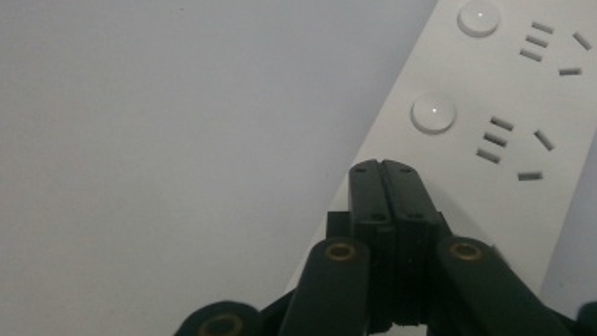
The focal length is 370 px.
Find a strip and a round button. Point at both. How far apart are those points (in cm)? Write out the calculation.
Strip: pixel (510, 91), depth ≈ 12.5 cm
Round button: pixel (435, 115), depth ≈ 12.2 cm
Difference in the image plane ≈ 2.7 cm
Depth difference = 12.5 - 12.2 = 0.3 cm
Straight-line distance = √(difference in the image plane² + depth difference²) = √(2.7² + 0.3²) = 2.7 cm
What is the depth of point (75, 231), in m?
0.15
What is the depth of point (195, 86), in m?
0.17
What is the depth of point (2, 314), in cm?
14.2
